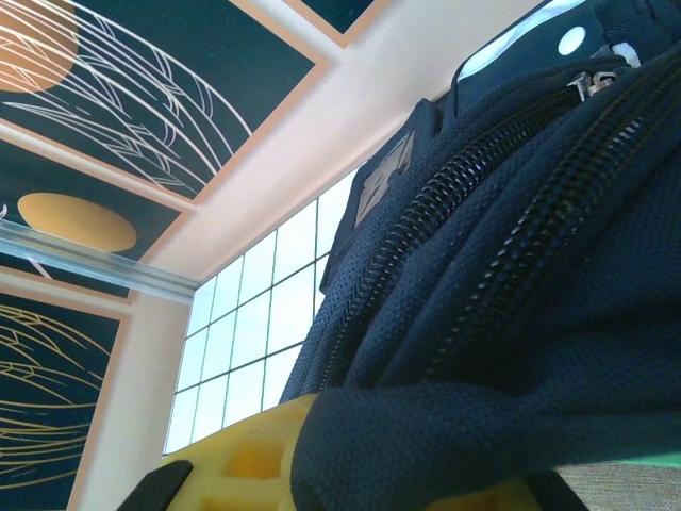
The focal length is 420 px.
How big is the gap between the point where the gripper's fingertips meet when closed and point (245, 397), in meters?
0.496

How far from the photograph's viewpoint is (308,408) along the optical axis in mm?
79

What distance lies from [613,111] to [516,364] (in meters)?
0.047

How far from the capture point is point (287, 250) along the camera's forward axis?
1.939ft

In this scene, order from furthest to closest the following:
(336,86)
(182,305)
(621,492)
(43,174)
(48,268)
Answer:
1. (182,305)
2. (48,268)
3. (43,174)
4. (336,86)
5. (621,492)

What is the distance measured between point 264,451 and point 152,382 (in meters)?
0.793

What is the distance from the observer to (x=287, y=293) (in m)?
0.553

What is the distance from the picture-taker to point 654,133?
7.1 centimetres

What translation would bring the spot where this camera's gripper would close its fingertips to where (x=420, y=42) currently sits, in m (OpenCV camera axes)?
(0.078, -0.250, 0.321)

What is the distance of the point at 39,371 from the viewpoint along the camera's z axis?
2.194 feet

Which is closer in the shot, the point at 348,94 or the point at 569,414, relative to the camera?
the point at 569,414

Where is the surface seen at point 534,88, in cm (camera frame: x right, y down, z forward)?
(4.1, -3.6, 8.8)

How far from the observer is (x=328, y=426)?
0.207ft

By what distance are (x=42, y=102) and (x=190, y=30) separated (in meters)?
0.218

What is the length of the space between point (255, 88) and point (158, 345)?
546 millimetres

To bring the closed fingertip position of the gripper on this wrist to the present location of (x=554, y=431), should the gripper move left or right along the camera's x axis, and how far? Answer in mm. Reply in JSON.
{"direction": "right", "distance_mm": 27}

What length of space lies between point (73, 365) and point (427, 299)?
801 millimetres

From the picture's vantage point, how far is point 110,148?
1.788 ft

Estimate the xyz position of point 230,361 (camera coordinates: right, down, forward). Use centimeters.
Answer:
(-16.1, 14.9, 61.7)

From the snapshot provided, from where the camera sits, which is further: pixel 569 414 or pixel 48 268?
pixel 48 268

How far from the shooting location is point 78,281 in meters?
0.754

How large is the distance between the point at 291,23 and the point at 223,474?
0.428 metres

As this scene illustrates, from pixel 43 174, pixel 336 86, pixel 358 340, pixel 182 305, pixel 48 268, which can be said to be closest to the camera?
pixel 358 340

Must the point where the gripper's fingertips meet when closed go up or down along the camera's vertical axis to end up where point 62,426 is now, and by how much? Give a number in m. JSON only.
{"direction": "down", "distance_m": 0.229}

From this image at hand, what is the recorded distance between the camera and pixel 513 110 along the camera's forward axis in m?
0.085

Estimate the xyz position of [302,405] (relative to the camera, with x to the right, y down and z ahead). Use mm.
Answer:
(-7, 28, 81)
